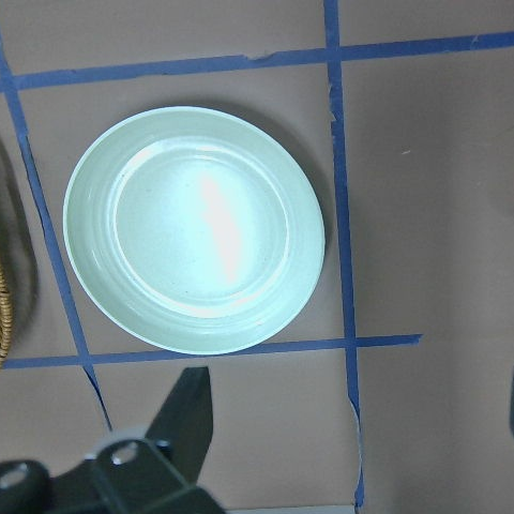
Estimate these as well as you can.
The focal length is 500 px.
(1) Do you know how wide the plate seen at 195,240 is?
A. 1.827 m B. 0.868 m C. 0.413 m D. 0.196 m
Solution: D
